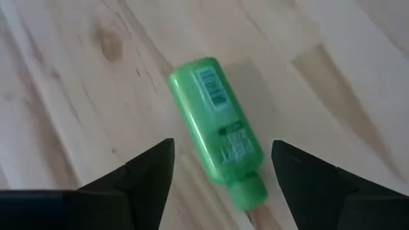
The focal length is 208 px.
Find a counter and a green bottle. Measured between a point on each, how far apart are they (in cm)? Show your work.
Counter: pixel (333, 90), depth: about 15.6 cm
Green bottle: pixel (216, 121), depth: about 12.3 cm
Offset across the image: about 9.4 cm
Depth offset = 15.6 - 12.3 = 3.3 cm
Straight-line distance = sqrt(offset across the image^2 + depth offset^2) = sqrt(9.4^2 + 3.3^2) = 10.0 cm
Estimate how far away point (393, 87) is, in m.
0.157
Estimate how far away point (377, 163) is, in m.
0.144
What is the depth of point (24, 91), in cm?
15.5
